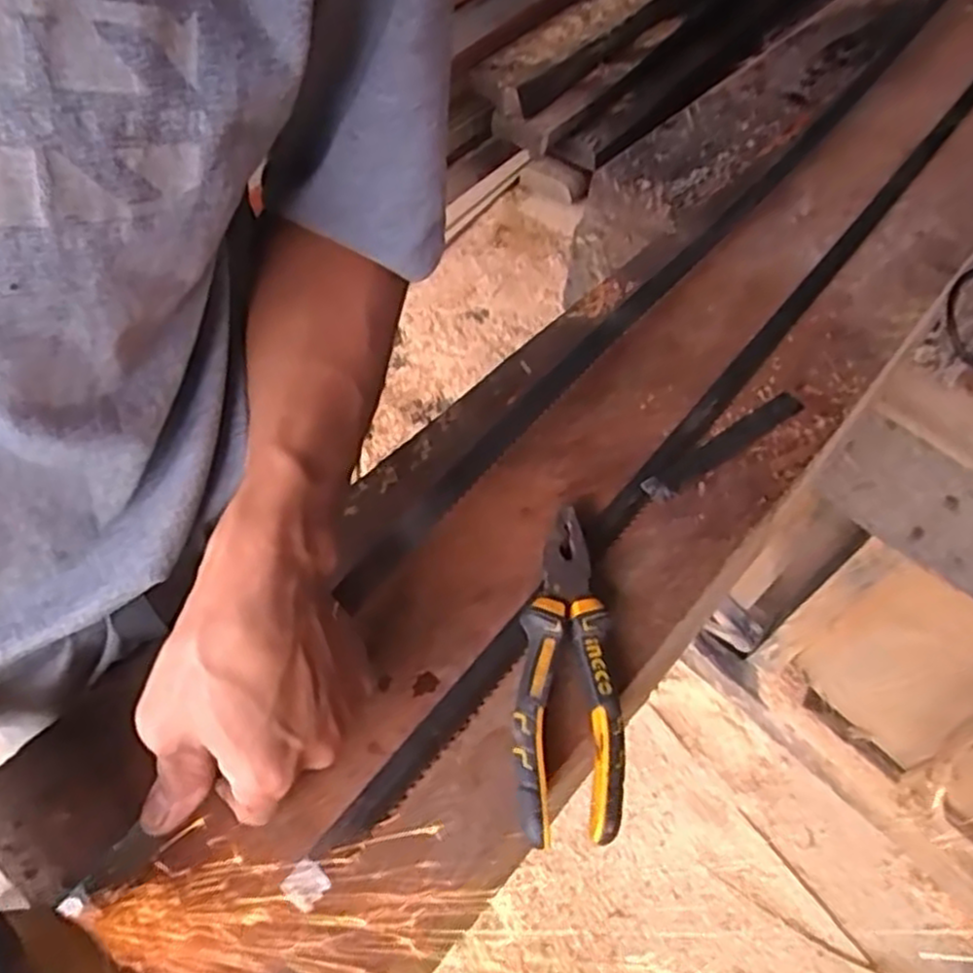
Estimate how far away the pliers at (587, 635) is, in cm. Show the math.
Edges: (548, 539), (546, 845)
True span parallel to the image plane ≈ 16.1 cm
Apparent span = √((548 − 546)² + (845 − 539)²) = 306 px
Focal length ≈ 750 px
Distance = focal length × true span / apparent span = 750 × 16.1 / 306 = 39.5 cm
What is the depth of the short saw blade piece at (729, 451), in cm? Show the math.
Edges: (646, 497), (797, 399)
True span parallel to the image plane ≈ 12.1 cm
Apparent span = √((797 − 646)² + (497 − 399)²) = 180 px
Distance = focal length × true span / apparent span = 750 × 12.1 / 180 = 50.4 cm
